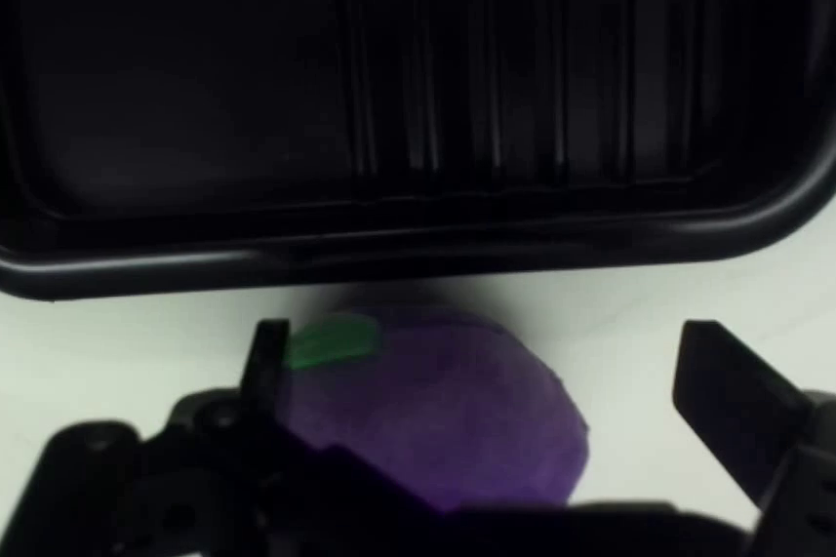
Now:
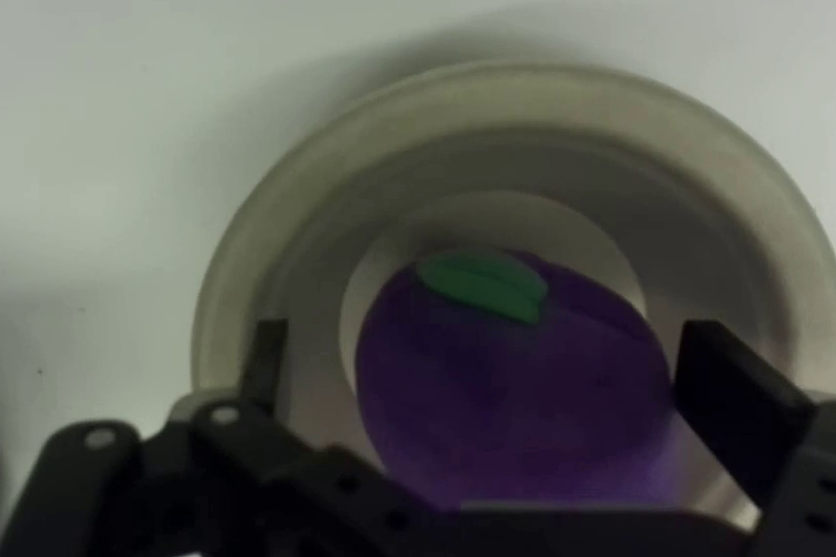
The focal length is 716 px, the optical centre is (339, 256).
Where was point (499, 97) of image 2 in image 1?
out of view
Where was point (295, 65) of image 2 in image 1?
out of view
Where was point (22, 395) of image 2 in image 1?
out of view
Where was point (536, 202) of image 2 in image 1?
out of view
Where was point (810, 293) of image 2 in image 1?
out of view
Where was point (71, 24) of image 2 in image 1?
out of view
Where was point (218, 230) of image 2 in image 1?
out of view
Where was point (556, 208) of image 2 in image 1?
out of view
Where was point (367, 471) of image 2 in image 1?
on the gripper
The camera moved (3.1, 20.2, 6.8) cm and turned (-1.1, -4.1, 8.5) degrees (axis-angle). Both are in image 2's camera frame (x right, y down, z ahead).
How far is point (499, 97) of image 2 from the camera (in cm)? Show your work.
In image 1: out of view, so can't triangulate
Depth ≈ 16.3 cm
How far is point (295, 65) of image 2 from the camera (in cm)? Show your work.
In image 1: out of view, so can't triangulate
Depth ≈ 19.1 cm
